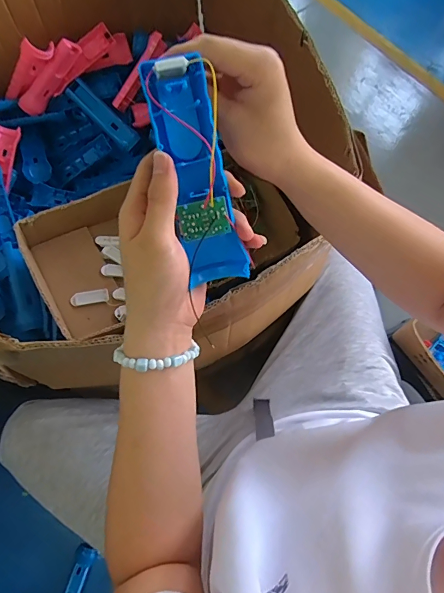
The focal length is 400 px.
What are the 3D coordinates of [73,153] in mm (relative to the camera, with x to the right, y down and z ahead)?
(-302, -292, 807)

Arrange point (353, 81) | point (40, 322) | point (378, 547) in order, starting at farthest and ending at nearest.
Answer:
point (353, 81)
point (40, 322)
point (378, 547)

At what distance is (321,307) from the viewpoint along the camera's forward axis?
675mm

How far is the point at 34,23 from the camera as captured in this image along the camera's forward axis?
2.329 feet

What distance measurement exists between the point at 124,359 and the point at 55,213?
0.414 m

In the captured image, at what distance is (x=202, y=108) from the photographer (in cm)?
27.1

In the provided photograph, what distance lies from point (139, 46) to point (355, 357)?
2.337 ft

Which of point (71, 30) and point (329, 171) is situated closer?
point (329, 171)

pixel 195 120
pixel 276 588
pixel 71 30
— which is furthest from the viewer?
pixel 71 30

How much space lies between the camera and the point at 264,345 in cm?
100.3

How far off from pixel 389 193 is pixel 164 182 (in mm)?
1620

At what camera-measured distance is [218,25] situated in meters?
0.773

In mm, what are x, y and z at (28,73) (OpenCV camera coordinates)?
(-348, -399, 709)

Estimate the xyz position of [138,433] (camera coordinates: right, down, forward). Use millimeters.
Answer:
(-64, 105, 303)

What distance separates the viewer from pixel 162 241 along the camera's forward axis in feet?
0.862

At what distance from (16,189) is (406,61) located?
1.684 metres

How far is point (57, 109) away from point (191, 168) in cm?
66.0

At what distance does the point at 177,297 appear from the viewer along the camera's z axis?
0.275 m

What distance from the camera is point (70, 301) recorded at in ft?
2.074

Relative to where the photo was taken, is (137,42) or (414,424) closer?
(414,424)

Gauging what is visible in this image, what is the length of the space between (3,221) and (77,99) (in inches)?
10.93

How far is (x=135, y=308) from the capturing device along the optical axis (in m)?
0.277

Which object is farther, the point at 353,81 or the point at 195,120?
the point at 353,81
